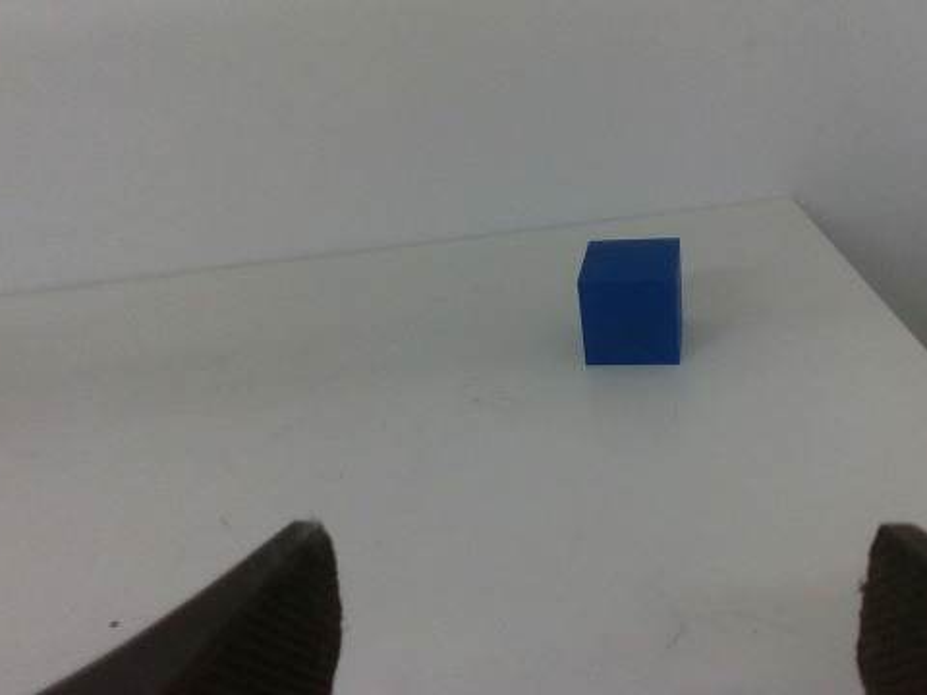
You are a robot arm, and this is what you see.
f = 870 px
What lateral correction lines the TCP up with the square-edged blue cube, in centimetres? Round it. Answer: 3 cm right
remaining end effector advance to the square-edged blue cube, in centimetres? Round it. Answer: 33 cm
